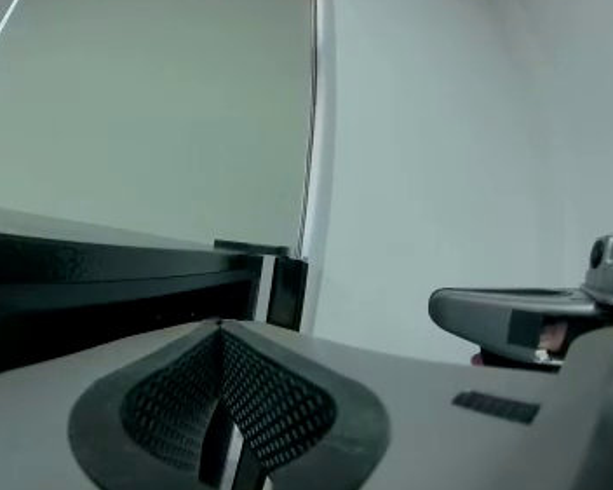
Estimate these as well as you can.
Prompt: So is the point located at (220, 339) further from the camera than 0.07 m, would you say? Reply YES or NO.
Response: YES.

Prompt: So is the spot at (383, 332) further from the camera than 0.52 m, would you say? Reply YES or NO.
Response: YES.

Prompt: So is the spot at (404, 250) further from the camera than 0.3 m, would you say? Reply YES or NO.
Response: YES.

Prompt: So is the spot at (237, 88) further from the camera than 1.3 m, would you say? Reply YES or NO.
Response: NO.

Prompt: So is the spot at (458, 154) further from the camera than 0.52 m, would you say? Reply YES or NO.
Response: YES.

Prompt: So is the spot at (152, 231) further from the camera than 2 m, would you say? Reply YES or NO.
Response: NO.

